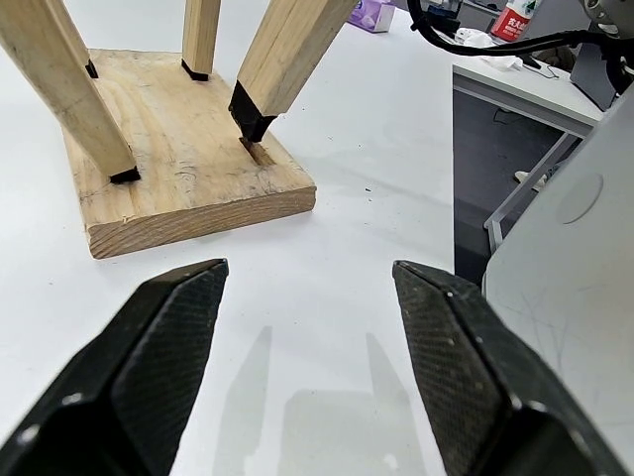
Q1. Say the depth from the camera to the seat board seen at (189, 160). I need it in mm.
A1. 197

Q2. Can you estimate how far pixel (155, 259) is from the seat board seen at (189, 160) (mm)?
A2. 71

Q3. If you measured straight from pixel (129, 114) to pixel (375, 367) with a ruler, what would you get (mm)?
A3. 238

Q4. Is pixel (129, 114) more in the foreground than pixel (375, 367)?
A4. No.

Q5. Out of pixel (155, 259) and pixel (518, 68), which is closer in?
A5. pixel (155, 259)

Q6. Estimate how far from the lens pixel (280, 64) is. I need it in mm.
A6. 163

